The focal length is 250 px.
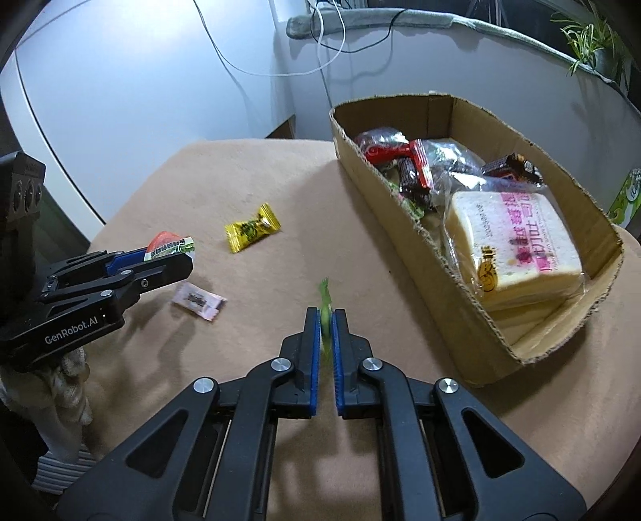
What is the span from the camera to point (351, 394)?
6.8 centimetres

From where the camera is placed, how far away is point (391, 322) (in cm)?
14.8

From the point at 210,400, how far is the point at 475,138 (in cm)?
31.9

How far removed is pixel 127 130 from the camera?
0.273 m

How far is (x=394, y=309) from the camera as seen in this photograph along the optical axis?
0.501ft

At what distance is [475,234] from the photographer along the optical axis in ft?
0.400

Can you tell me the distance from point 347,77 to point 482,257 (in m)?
0.635

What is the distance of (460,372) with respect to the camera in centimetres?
11.9

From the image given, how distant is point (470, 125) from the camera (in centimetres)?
22.0

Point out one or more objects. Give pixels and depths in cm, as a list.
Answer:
- cardboard box (473, 317): 8.5 cm
- green candy (325, 301): 15.9 cm

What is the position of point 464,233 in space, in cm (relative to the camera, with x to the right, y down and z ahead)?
(8.5, -1.2, 13.0)

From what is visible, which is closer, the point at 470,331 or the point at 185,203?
the point at 470,331

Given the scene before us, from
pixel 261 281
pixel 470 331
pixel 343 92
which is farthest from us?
pixel 343 92

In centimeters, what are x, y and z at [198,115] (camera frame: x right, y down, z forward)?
(-25.1, -27.9, 39.7)

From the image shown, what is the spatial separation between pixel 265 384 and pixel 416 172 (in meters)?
0.178

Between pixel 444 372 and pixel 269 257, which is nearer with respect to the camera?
pixel 444 372

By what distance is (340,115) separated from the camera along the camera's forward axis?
0.222 meters

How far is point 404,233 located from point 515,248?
0.242ft
